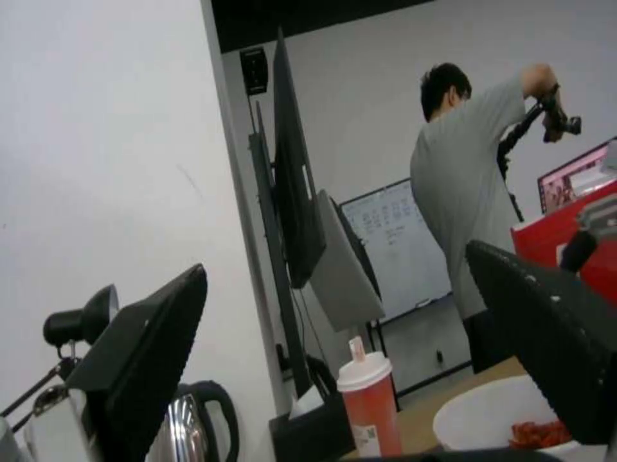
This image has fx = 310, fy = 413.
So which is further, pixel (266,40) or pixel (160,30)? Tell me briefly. It would be pixel (266,40).
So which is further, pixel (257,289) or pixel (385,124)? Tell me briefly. It would be pixel (385,124).
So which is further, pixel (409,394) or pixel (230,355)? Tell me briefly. It would be pixel (409,394).
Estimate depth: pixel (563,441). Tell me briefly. I'd say 45.6 cm.
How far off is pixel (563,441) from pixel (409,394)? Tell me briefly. They're about 308.7 cm apart.
